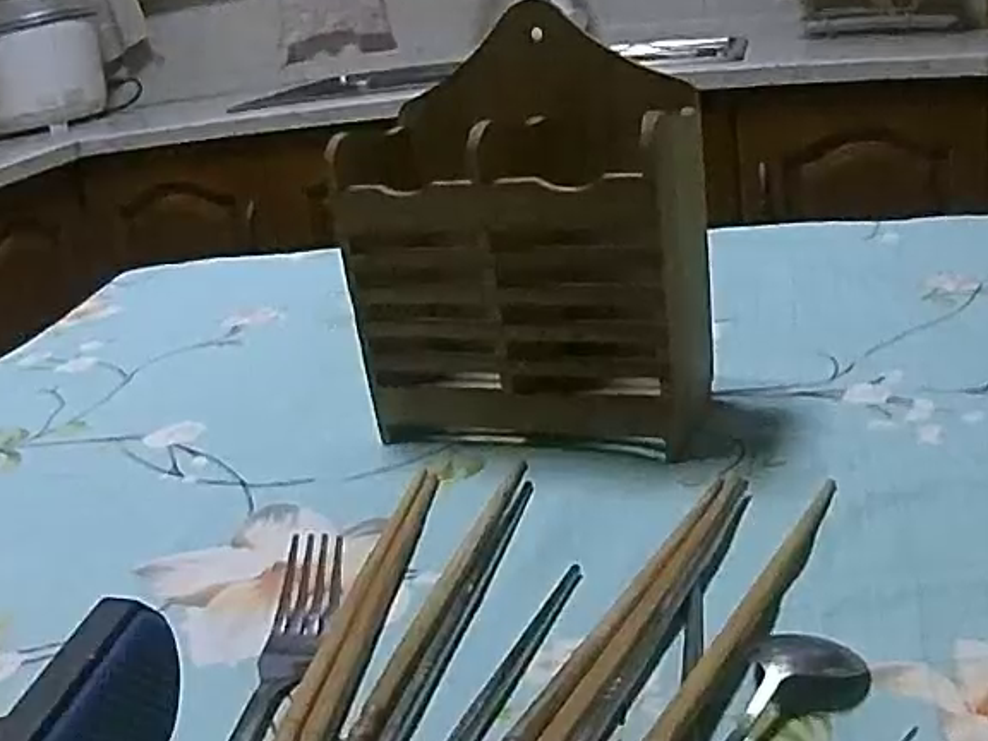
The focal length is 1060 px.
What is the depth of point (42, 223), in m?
1.517
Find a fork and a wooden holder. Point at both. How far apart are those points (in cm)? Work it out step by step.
Fork: at (246, 729), depth ≈ 27.7 cm
Wooden holder: at (520, 283), depth ≈ 42.8 cm
Difference in the image plane ≈ 14.9 cm
Depth difference = 42.8 - 27.7 = 15.1 cm
Total distance = √(difference in the image plane² + depth difference²) = √(14.9² + 15.1²) = 21.2 cm
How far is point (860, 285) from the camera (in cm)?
61.4
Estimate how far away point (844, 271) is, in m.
0.640
